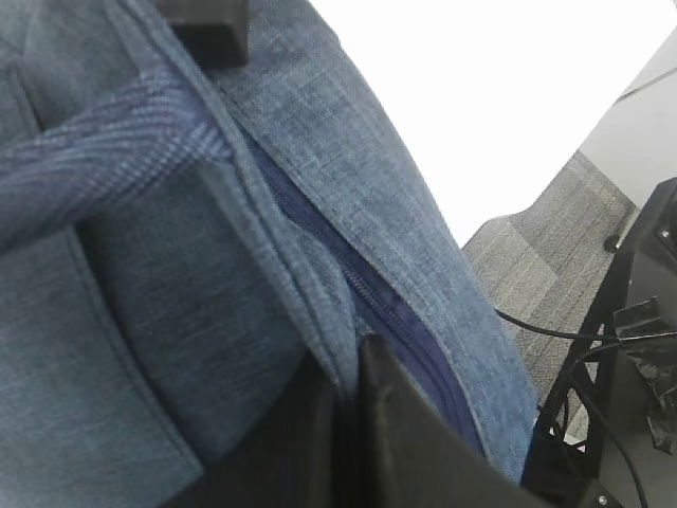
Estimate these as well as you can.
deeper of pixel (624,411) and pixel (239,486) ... pixel (624,411)
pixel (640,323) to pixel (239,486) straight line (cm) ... 54
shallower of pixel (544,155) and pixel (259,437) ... pixel (259,437)
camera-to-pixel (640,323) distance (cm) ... 51
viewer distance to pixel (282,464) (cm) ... 7
